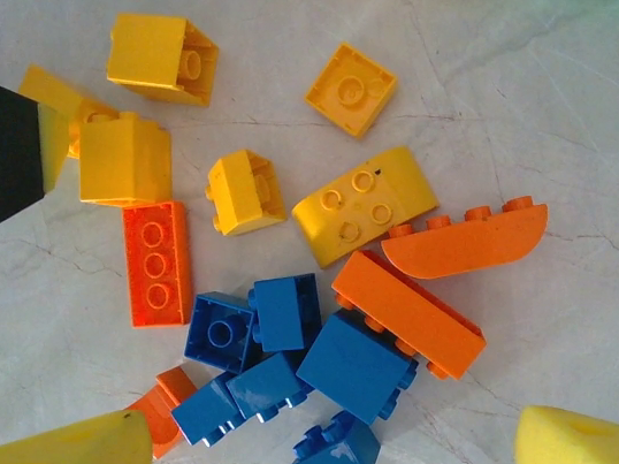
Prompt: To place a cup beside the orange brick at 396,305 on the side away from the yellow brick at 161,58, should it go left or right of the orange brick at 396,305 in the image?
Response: right

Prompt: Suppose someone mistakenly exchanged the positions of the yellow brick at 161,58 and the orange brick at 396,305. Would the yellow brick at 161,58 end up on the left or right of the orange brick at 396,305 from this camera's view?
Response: right

